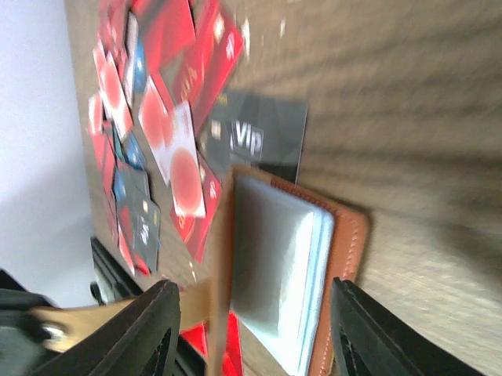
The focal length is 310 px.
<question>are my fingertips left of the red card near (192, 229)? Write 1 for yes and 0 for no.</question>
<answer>0</answer>
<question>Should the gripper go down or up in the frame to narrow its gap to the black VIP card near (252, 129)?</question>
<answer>up</answer>
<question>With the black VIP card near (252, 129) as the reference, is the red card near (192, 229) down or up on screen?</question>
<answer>down</answer>
